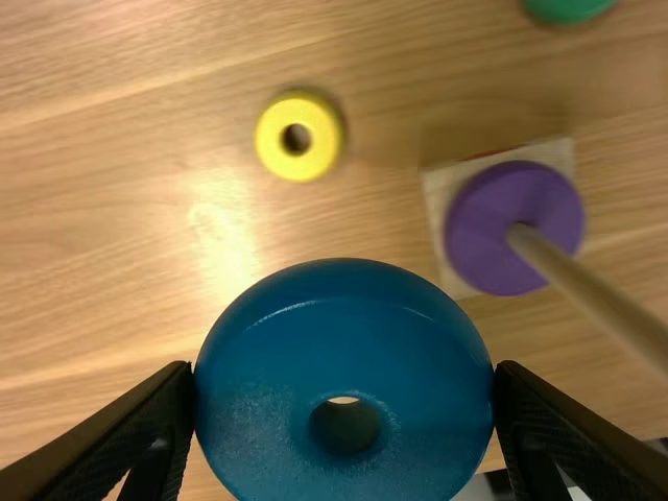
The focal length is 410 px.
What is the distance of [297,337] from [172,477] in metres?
0.03

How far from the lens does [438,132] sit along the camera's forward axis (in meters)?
0.24

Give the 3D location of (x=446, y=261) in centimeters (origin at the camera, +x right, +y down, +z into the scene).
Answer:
(6.6, 0.8, 24.8)

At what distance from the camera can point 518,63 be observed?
0.23 metres

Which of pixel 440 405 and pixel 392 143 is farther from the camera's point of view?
pixel 392 143

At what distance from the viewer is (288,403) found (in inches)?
3.23

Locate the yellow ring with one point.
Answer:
(299,136)

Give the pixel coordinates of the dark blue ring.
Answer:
[344, 312]

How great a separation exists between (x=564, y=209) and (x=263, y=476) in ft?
0.66

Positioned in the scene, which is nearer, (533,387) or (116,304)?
(533,387)

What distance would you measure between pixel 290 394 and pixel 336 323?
18 mm

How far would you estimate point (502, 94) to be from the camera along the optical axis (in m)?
0.23

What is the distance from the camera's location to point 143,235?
0.26 meters

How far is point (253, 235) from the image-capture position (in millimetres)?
258

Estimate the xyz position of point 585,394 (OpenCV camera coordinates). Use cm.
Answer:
(18.9, 11.1, 30.9)

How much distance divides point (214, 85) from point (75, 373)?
0.745 feet

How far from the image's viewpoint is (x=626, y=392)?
1.017ft

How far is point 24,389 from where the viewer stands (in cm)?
29.5

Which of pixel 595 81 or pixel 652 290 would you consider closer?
pixel 595 81
